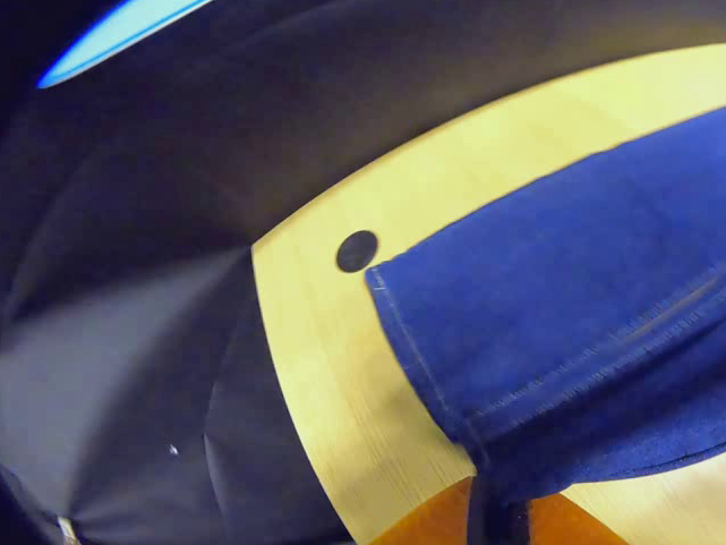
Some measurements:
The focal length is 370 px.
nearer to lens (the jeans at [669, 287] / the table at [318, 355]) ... The jeans
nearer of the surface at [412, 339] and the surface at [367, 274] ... The surface at [412, 339]
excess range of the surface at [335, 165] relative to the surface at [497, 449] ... 23.6 cm
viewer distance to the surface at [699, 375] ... 14.5 cm
